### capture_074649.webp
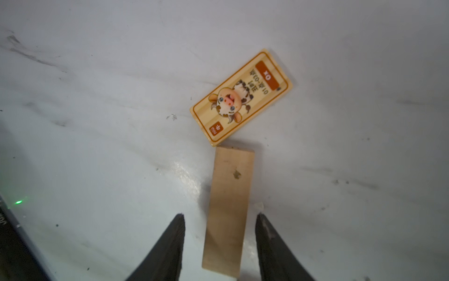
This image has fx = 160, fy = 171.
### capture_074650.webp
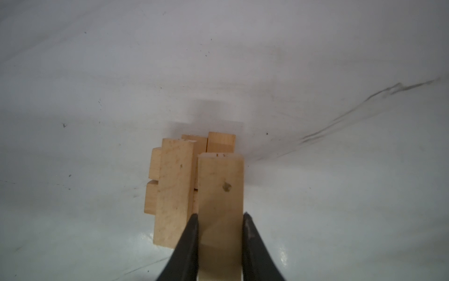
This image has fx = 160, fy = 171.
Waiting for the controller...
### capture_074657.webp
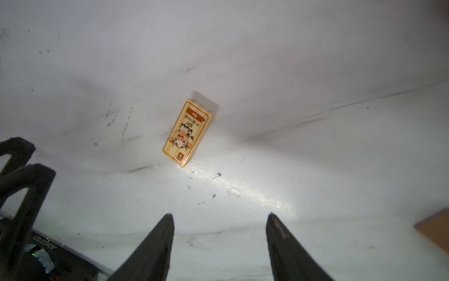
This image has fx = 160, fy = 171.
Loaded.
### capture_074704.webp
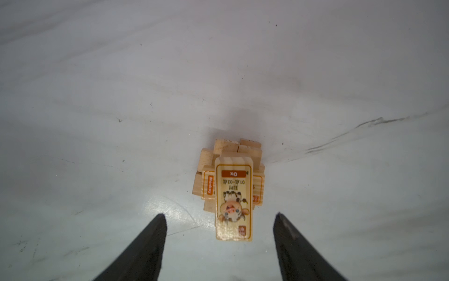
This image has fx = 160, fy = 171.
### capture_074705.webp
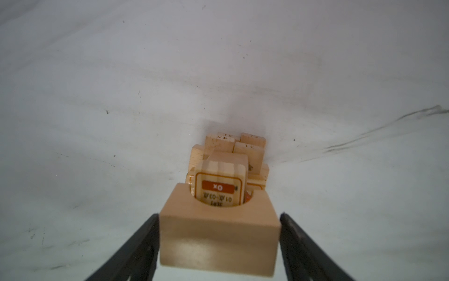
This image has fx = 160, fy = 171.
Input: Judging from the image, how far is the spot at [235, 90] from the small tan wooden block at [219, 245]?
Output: about 0.127 m
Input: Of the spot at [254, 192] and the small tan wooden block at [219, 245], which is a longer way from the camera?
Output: the spot at [254, 192]
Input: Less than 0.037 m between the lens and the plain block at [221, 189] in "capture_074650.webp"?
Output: nope
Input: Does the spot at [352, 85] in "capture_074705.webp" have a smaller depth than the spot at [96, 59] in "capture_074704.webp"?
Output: yep
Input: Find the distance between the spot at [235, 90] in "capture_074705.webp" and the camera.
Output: about 0.163 m
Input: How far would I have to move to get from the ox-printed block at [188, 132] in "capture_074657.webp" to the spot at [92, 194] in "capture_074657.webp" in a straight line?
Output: about 0.173 m
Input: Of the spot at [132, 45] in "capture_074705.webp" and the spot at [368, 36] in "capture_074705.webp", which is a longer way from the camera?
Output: the spot at [132, 45] in "capture_074705.webp"
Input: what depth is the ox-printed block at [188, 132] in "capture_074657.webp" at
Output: about 0.154 m
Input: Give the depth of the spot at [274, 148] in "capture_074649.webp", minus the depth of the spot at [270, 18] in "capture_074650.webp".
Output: -0.040 m
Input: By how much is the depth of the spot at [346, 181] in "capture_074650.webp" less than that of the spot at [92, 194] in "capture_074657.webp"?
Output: 0.072 m
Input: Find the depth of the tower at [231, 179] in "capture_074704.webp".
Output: about 0.120 m
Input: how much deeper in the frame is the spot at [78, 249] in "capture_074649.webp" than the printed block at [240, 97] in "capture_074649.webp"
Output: about 0.038 m
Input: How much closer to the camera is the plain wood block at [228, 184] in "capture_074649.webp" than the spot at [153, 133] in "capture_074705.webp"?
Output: 0.088 m
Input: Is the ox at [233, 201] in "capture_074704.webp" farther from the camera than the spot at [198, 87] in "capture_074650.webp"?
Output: nope
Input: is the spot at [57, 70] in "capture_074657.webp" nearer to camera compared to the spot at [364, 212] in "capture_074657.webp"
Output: nope
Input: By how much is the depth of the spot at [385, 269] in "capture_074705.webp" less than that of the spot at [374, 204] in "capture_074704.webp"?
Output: 0.033 m
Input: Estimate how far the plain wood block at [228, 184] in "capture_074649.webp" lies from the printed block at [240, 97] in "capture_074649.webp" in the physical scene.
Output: about 0.052 m
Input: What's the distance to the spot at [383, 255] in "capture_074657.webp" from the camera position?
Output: about 0.145 m
